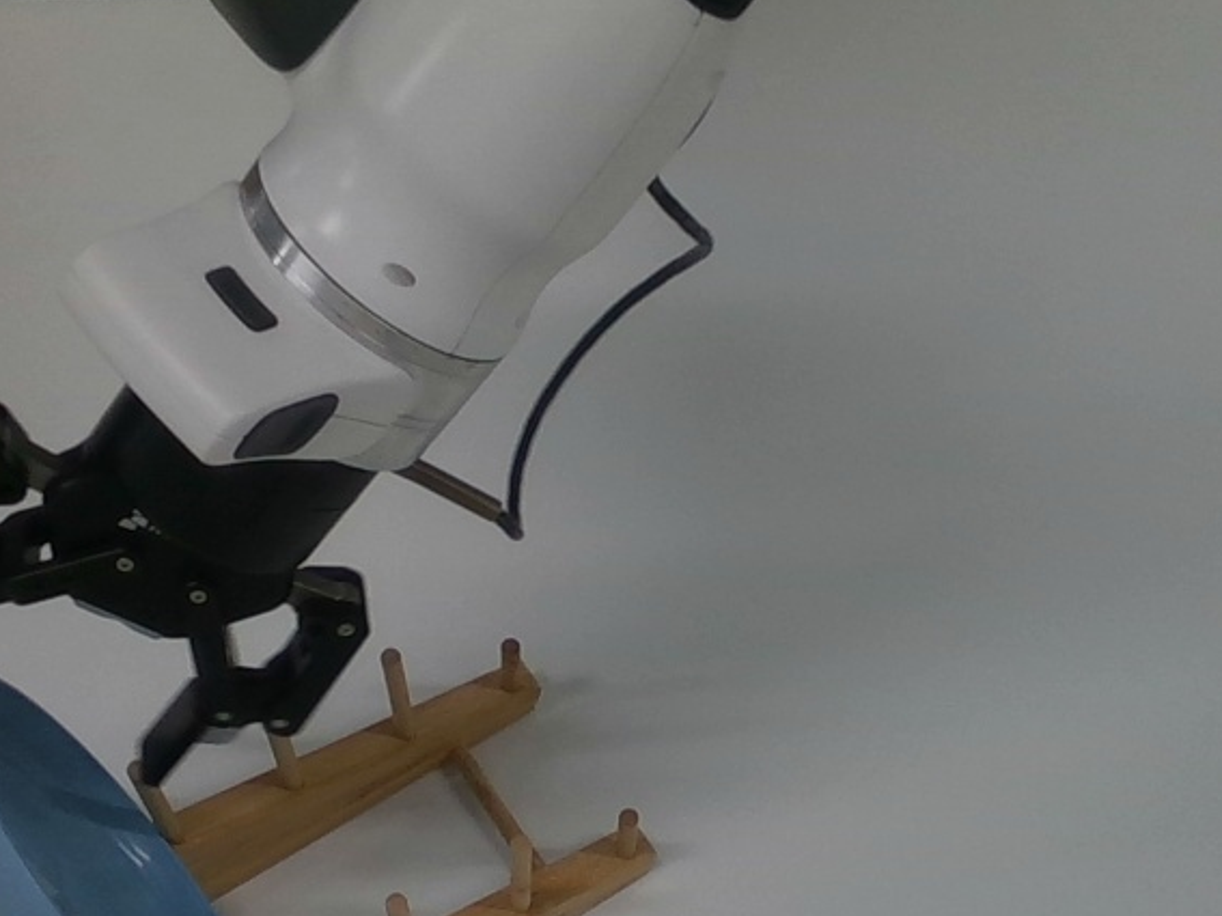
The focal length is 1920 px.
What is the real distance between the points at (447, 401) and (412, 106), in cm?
9.1
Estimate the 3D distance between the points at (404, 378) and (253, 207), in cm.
6.1
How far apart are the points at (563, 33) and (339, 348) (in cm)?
10.0
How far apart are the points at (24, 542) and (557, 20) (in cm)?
24.8
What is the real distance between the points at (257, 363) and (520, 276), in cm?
7.9
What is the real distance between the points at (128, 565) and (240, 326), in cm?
11.9
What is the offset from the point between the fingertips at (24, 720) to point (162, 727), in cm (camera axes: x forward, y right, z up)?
1.6, 4.3, -0.2
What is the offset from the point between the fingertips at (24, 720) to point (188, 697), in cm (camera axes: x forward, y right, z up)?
0.7, 5.3, 0.8
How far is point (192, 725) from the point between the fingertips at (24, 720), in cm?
5.6
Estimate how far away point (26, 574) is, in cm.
58.4
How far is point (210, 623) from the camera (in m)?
0.608
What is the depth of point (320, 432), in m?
0.522
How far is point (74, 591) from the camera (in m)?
0.591
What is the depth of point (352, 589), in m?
0.635
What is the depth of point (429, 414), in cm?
54.9
